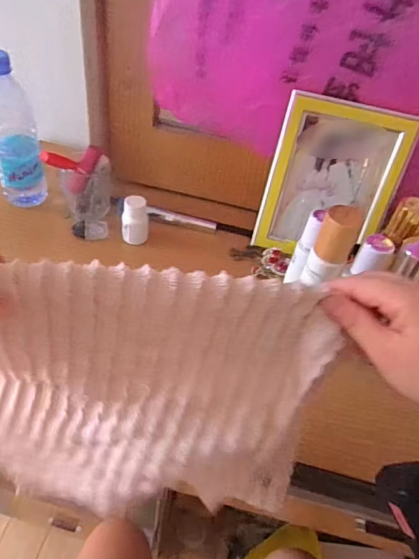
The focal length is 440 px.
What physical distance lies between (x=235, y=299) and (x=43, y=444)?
22.3 cm

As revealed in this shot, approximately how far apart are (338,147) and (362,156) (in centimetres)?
3.5

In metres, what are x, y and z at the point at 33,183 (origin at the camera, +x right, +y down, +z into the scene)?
(-0.272, -0.146, 0.677)

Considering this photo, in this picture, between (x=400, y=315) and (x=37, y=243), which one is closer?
(x=400, y=315)

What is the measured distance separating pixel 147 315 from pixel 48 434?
0.162 m

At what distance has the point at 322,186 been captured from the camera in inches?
25.61

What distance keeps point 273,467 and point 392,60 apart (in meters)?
0.502

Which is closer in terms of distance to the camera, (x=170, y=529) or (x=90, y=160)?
(x=90, y=160)

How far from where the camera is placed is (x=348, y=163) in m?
0.633

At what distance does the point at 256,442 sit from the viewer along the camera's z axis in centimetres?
34.6

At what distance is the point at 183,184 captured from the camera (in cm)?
75.4

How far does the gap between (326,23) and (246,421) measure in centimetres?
48.2

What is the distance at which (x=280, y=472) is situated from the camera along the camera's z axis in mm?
452

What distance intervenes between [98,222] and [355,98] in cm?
39.8

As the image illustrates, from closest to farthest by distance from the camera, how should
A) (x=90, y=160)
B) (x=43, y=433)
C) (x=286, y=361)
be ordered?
1. (x=286, y=361)
2. (x=43, y=433)
3. (x=90, y=160)

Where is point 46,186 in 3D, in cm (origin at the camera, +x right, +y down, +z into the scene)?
(-26.3, -14.9, 70.9)

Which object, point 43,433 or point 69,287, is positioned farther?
point 43,433

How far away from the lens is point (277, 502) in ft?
1.500

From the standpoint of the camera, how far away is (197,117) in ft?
2.031

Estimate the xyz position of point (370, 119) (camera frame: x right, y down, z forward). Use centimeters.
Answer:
(20.8, -20.7, 60.5)

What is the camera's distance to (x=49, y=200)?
2.361ft

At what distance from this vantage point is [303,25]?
1.858 feet

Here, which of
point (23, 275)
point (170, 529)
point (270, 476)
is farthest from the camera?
point (170, 529)
